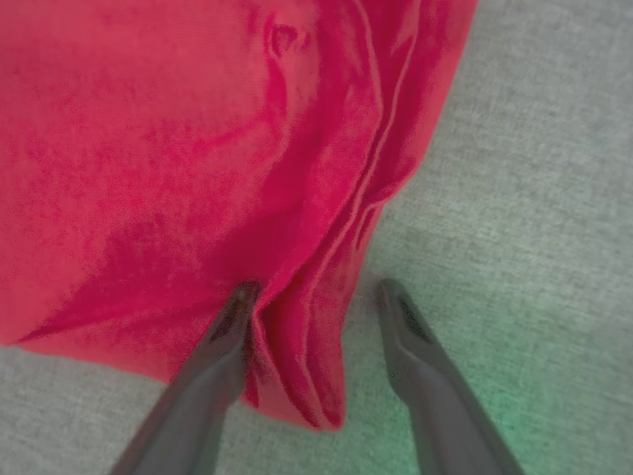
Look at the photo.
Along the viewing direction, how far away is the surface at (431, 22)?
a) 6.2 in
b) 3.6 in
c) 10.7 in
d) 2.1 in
b) 3.6 in
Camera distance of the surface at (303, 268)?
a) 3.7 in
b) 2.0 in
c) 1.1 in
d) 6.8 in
a) 3.7 in
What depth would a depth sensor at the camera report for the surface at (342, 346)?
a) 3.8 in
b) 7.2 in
a) 3.8 in
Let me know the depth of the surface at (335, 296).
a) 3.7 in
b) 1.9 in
a) 3.7 in
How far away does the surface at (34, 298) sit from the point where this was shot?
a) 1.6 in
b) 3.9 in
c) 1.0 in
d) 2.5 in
b) 3.9 in
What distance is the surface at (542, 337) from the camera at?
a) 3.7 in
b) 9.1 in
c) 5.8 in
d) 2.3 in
a) 3.7 in
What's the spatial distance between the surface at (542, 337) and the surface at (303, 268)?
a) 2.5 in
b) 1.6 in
a) 2.5 in
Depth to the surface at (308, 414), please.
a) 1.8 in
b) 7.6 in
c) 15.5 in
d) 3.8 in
d) 3.8 in
